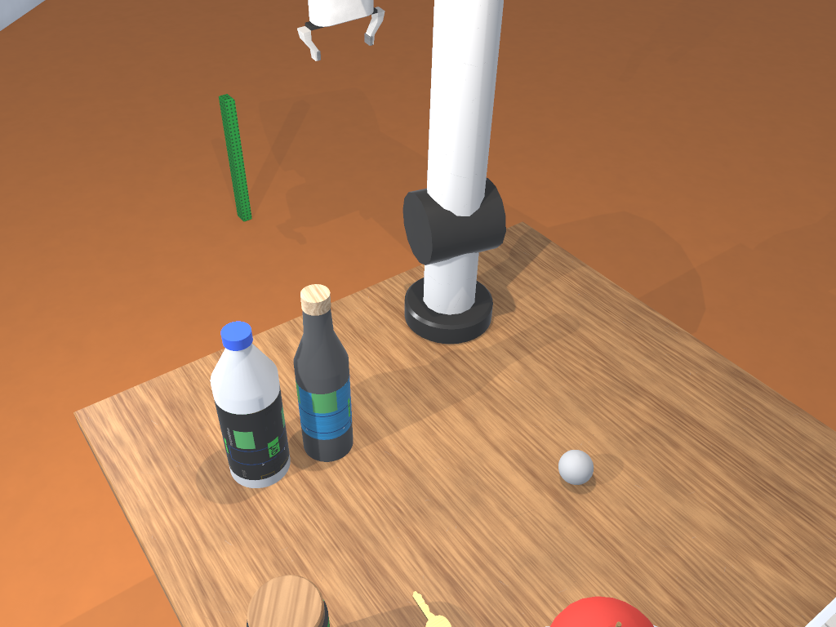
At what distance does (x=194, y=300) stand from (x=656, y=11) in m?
3.16

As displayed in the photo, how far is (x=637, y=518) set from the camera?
0.83 m

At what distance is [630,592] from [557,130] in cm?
243.7

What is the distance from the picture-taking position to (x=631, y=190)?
2.62 meters

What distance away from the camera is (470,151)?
0.88 m

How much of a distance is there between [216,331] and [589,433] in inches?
52.19

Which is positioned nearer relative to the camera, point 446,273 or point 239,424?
point 239,424

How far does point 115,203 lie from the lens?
8.166 ft

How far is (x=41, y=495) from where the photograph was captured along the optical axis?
5.264 feet

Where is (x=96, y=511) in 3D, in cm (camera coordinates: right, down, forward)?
(-67.5, 41.6, 157.7)

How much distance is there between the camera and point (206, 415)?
93.8 centimetres

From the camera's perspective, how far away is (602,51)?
11.828 feet

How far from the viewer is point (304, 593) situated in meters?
0.63

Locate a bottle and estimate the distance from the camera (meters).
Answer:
(322, 380), 0.798 meters

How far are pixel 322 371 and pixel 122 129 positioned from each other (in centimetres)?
246.7

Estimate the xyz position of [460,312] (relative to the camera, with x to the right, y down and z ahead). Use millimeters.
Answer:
(60, -2, 1042)

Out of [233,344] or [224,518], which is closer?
[233,344]

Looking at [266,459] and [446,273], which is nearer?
[266,459]
